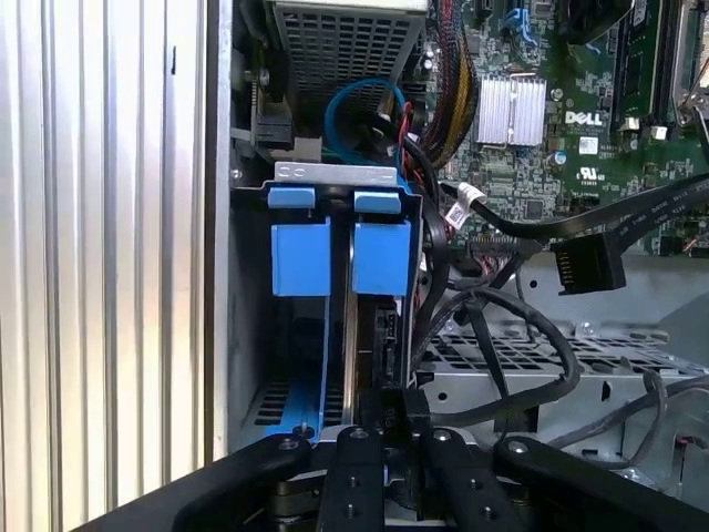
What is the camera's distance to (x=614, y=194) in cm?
30.2

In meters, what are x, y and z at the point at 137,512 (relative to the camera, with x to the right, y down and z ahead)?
(-0.040, 0.044, 0.080)

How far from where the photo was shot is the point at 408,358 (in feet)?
0.567

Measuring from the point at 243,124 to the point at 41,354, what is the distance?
0.833 feet

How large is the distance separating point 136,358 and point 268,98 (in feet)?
0.738

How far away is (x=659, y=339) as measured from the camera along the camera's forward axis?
0.298 metres

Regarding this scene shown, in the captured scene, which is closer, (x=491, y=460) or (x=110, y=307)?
(x=491, y=460)

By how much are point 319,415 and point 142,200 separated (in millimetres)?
203

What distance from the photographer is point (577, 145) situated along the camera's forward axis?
297mm

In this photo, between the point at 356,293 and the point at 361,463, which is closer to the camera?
the point at 361,463

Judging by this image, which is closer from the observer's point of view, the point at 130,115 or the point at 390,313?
the point at 390,313

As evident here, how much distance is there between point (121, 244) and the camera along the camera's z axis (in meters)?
0.304

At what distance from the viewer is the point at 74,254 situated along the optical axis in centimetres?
30.1

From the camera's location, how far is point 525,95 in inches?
11.12

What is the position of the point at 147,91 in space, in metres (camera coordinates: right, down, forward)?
(-0.142, -0.123, 0.298)

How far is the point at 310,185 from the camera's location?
0.515 feet

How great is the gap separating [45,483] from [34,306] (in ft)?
0.425

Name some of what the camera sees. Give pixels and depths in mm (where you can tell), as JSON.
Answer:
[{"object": "black cable", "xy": [558, 384]}, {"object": "disk", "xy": [370, 331], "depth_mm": 168}]
